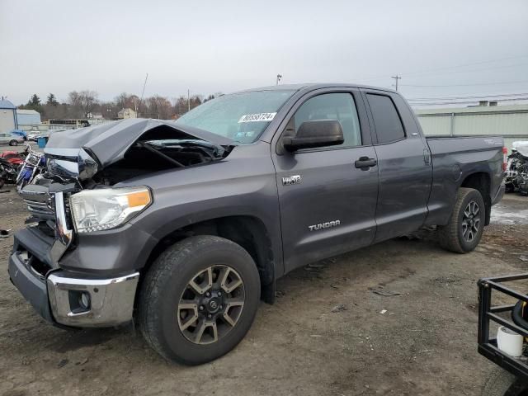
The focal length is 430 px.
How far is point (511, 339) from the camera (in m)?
1.87
